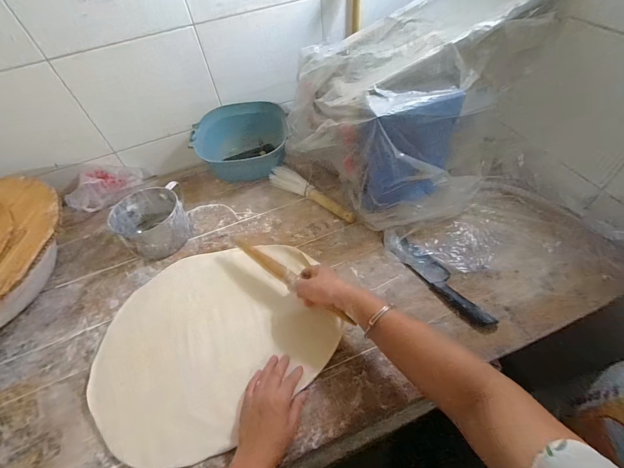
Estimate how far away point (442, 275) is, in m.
0.576
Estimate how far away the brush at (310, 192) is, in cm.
74.2
